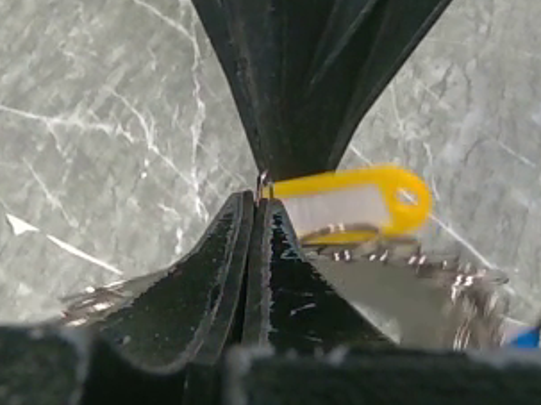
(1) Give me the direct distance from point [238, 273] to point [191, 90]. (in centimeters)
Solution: 44.3cm.
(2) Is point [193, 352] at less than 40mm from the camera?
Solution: Nope.
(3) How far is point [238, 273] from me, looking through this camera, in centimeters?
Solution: 10.2cm.
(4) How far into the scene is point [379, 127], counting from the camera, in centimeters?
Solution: 49.5cm.
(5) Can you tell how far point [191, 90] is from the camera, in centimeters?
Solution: 53.1cm.
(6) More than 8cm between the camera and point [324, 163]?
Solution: Yep.
